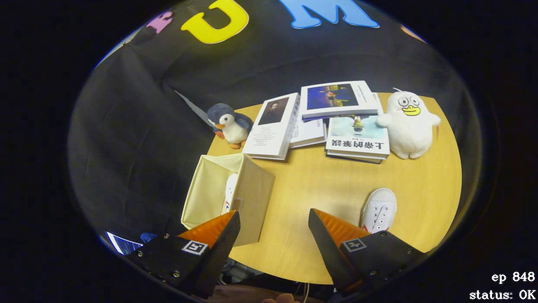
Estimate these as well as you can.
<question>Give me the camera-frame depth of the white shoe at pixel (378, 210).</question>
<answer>It's roughly 8.4 in from the lens.</answer>
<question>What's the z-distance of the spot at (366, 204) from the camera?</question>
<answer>Roughly 10.1 in.</answer>
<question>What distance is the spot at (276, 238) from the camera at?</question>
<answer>Maybe 13.7 in.</answer>
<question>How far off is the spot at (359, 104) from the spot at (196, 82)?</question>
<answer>~36.6 in</answer>
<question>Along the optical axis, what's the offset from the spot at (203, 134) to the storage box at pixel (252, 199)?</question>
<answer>My estimate is -31.7 in.</answer>
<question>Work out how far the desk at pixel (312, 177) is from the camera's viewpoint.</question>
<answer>The desk at pixel (312, 177) sits about 15.5 in away.</answer>
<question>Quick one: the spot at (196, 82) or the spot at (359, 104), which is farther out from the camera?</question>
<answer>It's the spot at (196, 82).</answer>
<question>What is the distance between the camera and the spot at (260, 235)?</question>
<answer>It's 14.7 in away.</answer>
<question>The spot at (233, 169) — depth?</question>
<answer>18.6 in.</answer>
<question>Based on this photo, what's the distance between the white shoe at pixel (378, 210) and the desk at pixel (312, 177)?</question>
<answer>Somewhere around 8.6 in.</answer>
